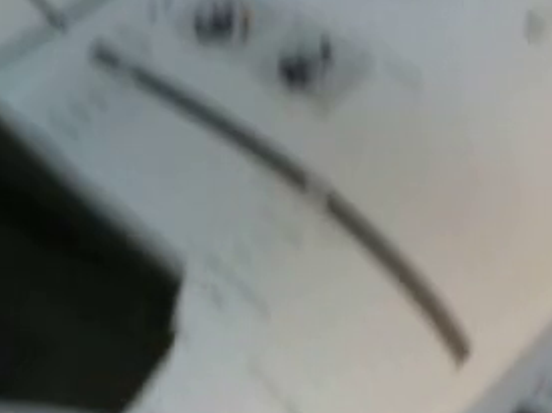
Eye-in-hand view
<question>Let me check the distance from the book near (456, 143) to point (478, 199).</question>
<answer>0.024 meters.</answer>
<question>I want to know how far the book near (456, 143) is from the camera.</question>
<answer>0.423 meters.</answer>
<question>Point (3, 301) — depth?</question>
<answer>0.133 meters.</answer>
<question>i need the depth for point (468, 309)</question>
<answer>0.389 meters.</answer>
